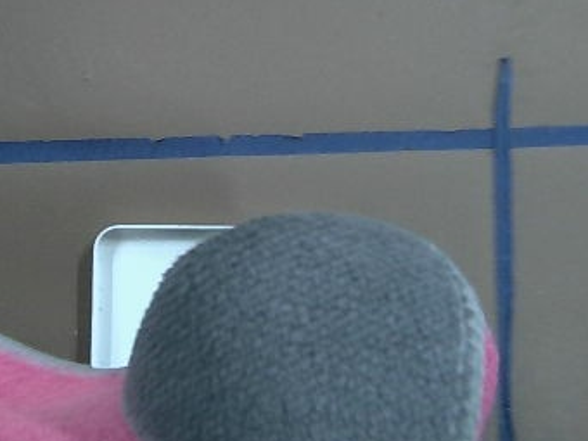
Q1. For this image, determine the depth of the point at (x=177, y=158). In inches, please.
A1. 14.3 inches

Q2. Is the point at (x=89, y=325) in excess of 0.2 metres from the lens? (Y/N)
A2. Y

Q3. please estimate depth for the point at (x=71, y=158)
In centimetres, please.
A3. 35.3 centimetres

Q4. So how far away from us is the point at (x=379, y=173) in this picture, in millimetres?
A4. 383 millimetres

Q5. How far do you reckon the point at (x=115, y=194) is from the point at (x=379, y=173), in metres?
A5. 0.124 metres

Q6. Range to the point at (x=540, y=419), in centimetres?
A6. 41.1 centimetres

